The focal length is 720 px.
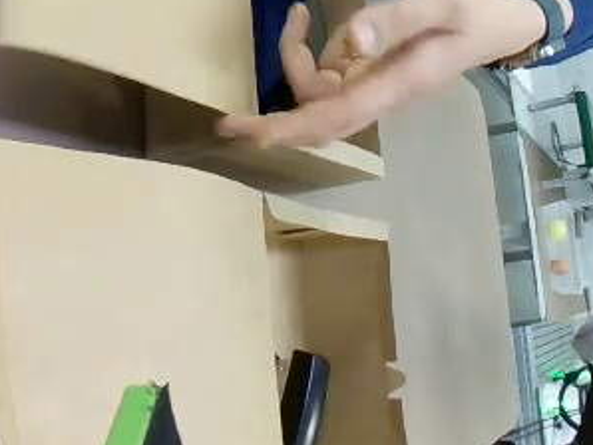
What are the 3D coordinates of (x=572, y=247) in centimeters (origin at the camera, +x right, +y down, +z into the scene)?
(93.3, 8.7, 233.0)

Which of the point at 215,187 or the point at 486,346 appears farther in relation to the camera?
the point at 486,346

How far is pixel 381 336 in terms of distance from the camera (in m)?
0.550

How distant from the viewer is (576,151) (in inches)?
107.12

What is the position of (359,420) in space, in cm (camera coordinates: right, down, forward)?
(4.8, 15.5, 54.9)

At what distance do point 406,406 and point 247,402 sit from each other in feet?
1.455

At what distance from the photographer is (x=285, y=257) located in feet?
1.849

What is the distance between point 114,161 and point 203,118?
0.147 metres

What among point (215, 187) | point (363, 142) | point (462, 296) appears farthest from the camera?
point (462, 296)

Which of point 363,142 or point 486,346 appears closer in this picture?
point 363,142

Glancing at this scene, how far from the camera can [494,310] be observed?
1107 mm

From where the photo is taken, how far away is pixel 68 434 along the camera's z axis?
0.742 ft

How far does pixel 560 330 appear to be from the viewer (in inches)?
94.52

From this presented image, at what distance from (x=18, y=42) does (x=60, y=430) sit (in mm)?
140

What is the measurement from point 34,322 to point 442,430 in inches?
27.20

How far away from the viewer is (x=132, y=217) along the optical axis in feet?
0.936

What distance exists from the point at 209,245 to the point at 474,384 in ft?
2.395

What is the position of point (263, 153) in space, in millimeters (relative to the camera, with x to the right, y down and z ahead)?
(-20, -42, 441)

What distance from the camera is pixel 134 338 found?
272mm

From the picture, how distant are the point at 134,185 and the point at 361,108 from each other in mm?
139

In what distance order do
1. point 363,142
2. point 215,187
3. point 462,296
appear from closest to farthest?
point 215,187
point 363,142
point 462,296

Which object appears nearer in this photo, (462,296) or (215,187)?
(215,187)

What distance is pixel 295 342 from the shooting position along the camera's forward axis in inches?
22.15
